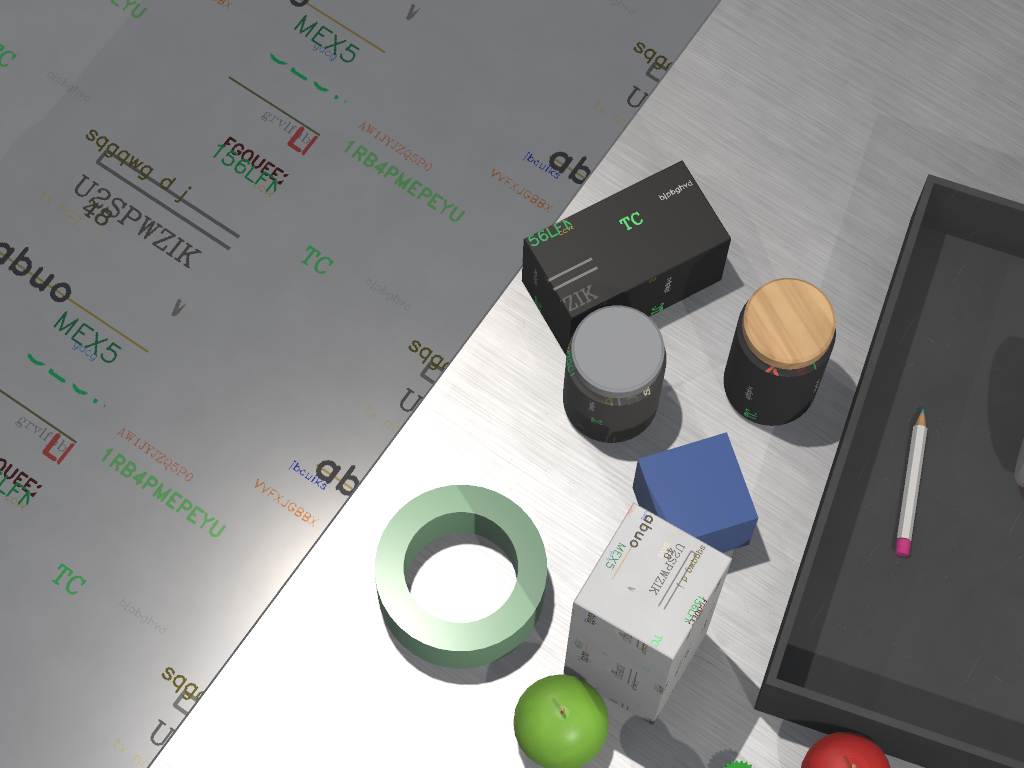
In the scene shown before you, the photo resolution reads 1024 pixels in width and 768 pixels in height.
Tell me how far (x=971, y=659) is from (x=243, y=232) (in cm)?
104.9

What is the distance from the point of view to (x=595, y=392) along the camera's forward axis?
5.491ft

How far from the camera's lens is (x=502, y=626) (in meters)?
1.663

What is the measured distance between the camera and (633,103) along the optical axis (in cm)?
257.0

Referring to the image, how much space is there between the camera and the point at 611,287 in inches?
67.52

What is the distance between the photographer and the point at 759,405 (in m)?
1.725

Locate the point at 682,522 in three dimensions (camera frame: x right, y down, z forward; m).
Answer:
(0.113, 0.091, 1.673)

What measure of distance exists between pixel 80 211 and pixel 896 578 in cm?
109.8

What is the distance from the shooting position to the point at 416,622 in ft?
5.457

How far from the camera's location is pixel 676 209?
1.735 metres

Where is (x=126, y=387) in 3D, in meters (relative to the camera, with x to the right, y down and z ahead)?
(-0.374, 0.003, 2.459)

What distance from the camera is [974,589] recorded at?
172.3cm

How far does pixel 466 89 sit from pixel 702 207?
874 millimetres

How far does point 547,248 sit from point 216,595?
0.787m

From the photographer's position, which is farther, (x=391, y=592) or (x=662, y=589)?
(x=391, y=592)

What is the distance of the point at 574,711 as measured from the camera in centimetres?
163.5

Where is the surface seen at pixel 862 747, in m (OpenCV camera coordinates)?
(0.226, 0.235, 1.636)

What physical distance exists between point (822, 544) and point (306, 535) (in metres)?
0.792

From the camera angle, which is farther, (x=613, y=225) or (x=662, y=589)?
(x=613, y=225)

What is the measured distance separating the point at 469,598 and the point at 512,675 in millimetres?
61
